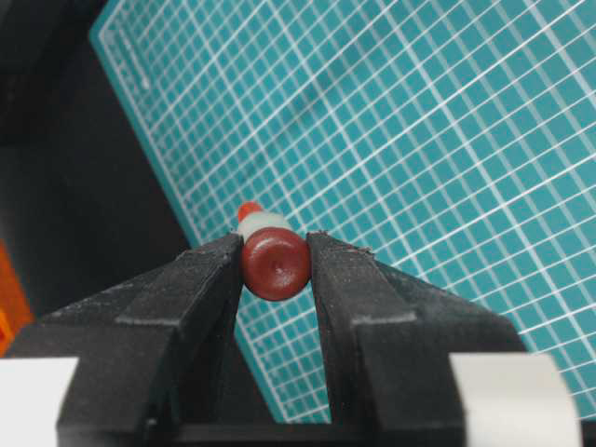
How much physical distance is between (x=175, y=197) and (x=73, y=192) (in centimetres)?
12.3

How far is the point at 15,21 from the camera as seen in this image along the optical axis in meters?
0.412

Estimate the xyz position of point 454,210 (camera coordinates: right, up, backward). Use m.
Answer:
(0.072, 0.004, -0.255)

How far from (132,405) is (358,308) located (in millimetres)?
34

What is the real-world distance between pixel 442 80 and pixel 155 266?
9.32 inches

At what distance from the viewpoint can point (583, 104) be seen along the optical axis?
0.707 feet

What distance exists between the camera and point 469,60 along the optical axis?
240 millimetres

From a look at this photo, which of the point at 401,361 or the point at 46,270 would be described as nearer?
the point at 401,361

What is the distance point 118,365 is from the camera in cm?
7.1

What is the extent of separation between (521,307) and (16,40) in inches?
14.71

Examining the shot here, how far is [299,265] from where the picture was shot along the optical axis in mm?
148

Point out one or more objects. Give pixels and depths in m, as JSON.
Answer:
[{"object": "dark red end cap", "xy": [275, 264], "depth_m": 0.148}]

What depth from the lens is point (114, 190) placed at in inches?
16.52

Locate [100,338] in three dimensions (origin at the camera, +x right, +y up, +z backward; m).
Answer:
(-0.024, -0.015, -0.076)

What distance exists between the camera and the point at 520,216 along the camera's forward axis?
237 mm

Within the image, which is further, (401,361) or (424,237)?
(424,237)

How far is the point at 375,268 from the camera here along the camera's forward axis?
0.363ft

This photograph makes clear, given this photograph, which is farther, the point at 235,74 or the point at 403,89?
the point at 235,74
